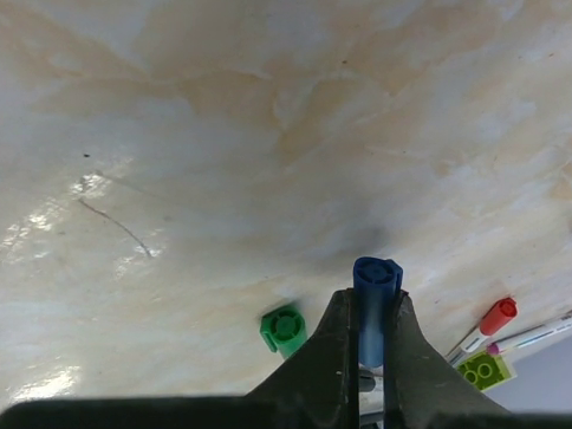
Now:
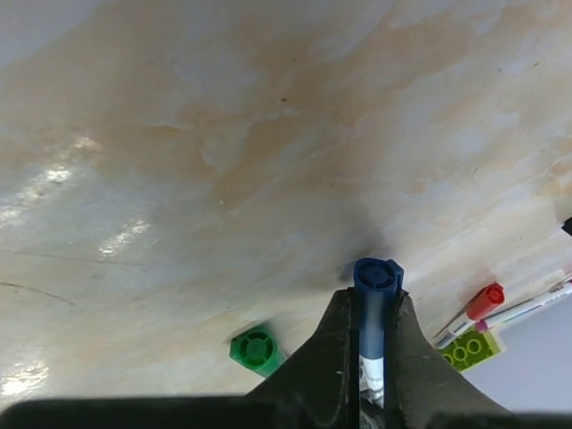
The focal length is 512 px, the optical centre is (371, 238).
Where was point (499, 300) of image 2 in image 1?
[511, 314]
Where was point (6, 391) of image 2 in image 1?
[67, 337]
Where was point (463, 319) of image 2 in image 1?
[476, 335]
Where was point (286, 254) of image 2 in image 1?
[324, 224]
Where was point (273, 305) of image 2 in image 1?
[304, 281]
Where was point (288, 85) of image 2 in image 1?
[350, 49]
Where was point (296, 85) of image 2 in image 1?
[356, 49]
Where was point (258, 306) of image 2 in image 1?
[291, 280]
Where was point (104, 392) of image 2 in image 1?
[144, 358]
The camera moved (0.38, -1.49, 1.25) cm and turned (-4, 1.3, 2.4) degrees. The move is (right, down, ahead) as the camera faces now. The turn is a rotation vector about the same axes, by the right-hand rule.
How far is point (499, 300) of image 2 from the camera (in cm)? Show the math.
Same point in image 1: (511, 314)
Lens distortion: small
Corrected for the turn = (511, 314) rotated by (4, -1.3, -2.4) degrees = (500, 272)
Disparity in y = 272 - 300 = -28 px
Pixels from centre = 272 - 238 = 34 px
Depth = (focal length × move down - pixels from centre × move ahead) / disparity = (512 × (-1.49) - 34 × 1.25) / (-28) = (-762.88 - 42.5) / (-28) = -805.38 / (-28) = 28.8 cm
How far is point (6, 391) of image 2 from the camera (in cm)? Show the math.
Same point in image 1: (67, 337)
Lens distortion: small
Corrected for the turn = (67, 337) rotated by (4, -1.3, -2.4) degrees = (59, 314)
Disparity in y = 314 - 391 = -77 px
Pixels from centre = 314 - 238 = 76 px
Depth = (focal length × move down - pixels from centre × move ahead) / disparity = (512 × (-1.49) - 76 × 1.25) / (-77) = (-762.88 - 95) / (-77) = -857.88 / (-77) = 11.1 cm
